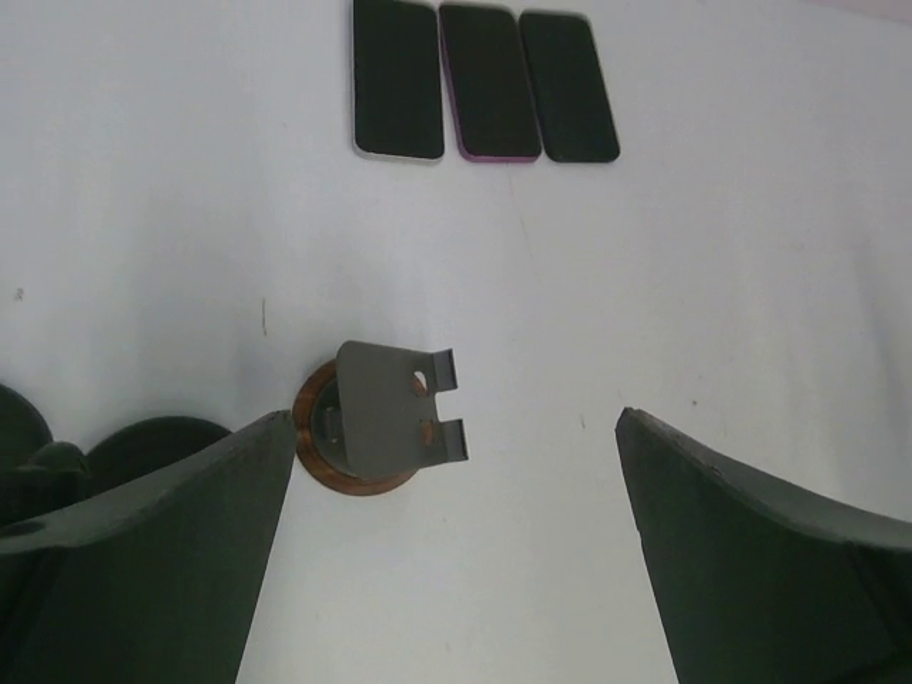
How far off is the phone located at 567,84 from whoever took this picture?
~48.6 cm
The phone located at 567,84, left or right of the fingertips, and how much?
Right 9.7 cm
